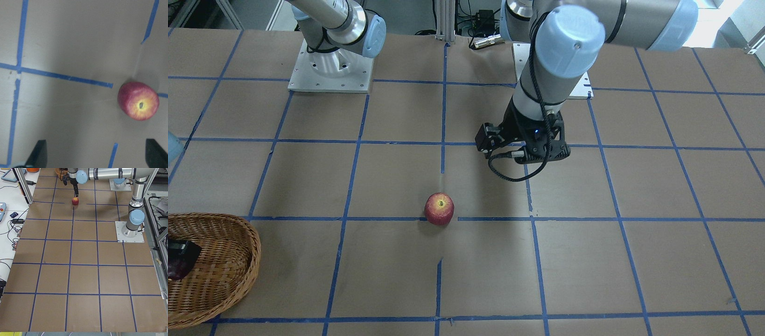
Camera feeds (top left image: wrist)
[request] Estimate, in the real 3D scene, the distance from point (119, 29) to the apple at pixel (138, 101). Round it.
[reply] 15 cm
[request] depth of point (12, 88)
Round it.
[reply] 34 cm
[request] When you look at this photo, can you tell me which of the two, point (151, 112) or point (58, 123), is positioned farther away from the camera that took it?
[reply] point (58, 123)
[request] Please report the distance between the lens and the apple at pixel (138, 101). Round it.
[reply] 30 cm
[request] What's the distance between point (106, 98) and point (58, 123)? Round it.
[reply] 12 cm
